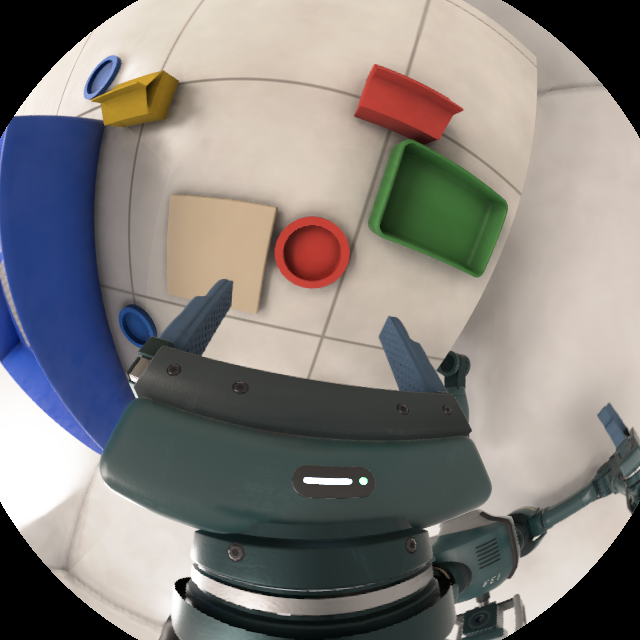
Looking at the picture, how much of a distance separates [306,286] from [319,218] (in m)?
0.065

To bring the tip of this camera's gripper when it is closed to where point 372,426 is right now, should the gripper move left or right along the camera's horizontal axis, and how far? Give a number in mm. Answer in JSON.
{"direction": "right", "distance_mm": 21}

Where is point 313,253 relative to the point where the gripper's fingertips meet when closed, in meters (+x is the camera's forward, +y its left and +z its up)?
(0.049, 0.000, 0.056)

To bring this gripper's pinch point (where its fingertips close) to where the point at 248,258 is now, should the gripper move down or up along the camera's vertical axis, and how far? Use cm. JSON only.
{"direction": "up", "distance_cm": 5.0}

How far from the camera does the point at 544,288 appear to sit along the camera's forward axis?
536 millimetres

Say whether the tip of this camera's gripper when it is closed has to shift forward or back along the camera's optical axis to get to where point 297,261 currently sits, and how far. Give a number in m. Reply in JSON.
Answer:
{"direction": "forward", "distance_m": 0.053}

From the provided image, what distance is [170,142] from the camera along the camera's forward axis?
0.131 metres

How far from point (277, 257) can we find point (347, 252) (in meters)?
0.064

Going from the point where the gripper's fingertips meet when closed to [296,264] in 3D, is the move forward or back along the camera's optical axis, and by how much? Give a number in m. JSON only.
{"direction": "forward", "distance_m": 0.054}

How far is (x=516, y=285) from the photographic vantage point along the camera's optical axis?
68.5cm

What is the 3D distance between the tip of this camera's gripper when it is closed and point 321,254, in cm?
7.5

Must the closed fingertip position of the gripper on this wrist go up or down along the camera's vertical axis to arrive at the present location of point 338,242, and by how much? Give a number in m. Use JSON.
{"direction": "up", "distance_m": 0.065}

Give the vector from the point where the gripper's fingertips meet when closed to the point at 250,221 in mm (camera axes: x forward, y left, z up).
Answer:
(23, 55, 80)

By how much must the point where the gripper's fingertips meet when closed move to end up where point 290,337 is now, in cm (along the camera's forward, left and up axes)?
(9.8, 2.7, -2.7)

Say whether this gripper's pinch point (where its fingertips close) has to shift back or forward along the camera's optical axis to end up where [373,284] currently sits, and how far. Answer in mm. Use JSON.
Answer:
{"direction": "forward", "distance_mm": 67}

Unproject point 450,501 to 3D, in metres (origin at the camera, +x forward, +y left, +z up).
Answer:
(0.037, -0.034, -0.047)

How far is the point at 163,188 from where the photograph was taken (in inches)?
6.10

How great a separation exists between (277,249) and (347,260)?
64mm

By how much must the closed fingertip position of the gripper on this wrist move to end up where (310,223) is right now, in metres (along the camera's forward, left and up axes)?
(0.026, 0.002, 0.076)

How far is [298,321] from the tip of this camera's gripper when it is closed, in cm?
8.9
